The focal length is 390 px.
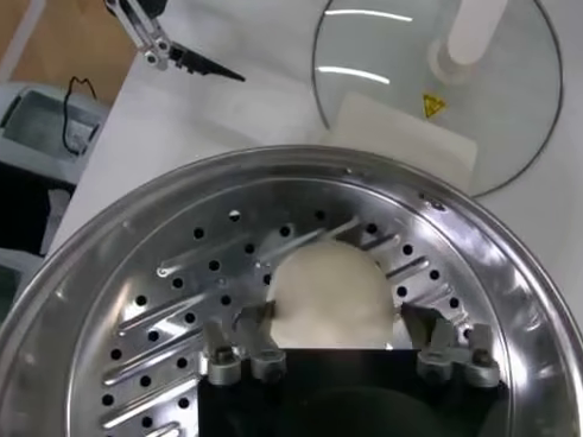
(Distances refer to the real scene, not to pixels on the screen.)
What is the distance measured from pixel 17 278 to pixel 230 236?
2.877 ft

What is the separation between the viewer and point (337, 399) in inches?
5.18

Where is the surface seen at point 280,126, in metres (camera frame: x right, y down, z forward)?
(-0.011, -0.098, 0.424)

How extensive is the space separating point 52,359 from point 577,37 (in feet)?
1.907

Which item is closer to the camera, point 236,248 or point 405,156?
point 405,156

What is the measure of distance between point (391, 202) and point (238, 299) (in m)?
0.113

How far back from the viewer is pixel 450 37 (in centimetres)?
36.2

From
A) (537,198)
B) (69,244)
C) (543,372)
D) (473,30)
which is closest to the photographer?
(69,244)

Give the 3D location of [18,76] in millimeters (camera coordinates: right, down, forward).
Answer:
(-768, -400, 1170)

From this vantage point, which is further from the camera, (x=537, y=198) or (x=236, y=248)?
(x=537, y=198)

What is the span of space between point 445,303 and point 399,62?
0.953 feet

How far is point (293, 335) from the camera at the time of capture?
0.768 ft

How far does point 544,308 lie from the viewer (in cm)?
19.1

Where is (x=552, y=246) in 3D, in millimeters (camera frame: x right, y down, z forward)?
(287, 31, 408)

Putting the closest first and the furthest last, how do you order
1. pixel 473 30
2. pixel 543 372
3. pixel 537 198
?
1. pixel 543 372
2. pixel 473 30
3. pixel 537 198

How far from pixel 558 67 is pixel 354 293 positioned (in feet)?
1.299

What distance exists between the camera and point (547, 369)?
202 millimetres

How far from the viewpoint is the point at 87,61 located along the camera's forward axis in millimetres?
1166

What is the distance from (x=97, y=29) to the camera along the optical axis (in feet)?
3.863

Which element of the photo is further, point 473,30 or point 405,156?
point 473,30

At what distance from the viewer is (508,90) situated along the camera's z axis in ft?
1.386

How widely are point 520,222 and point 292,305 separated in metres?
0.308

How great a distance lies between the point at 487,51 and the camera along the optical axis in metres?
0.429
